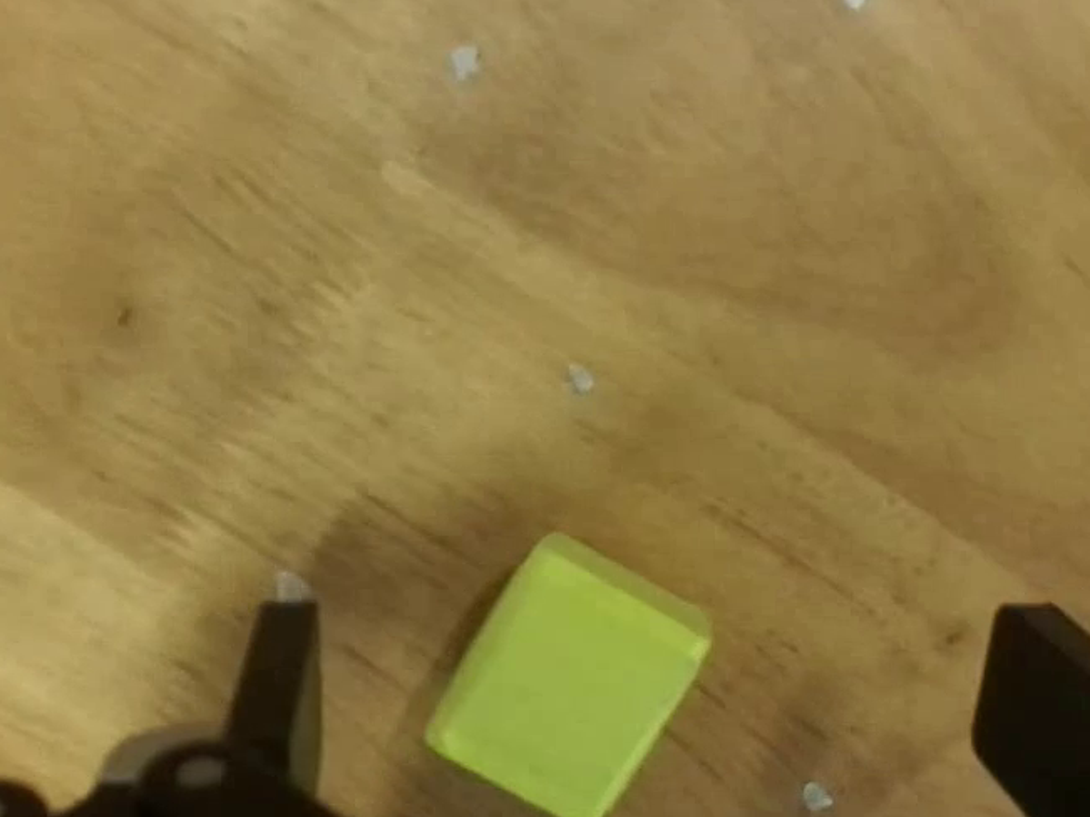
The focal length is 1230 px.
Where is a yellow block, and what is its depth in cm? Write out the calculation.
Pixel: (571, 685)
Edge pixels: (478, 629), (661, 735)
Size in pixels = √((661 - 478)² + (735 - 629)²) = 211 px
Real size ≈ 3.1 cm
Distance from the camera = focal length × real size / size in pixels = 1230 × 3.1 / 211 = 18.1 cm
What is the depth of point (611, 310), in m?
0.190
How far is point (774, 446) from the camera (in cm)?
19.3
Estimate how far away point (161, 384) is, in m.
0.193
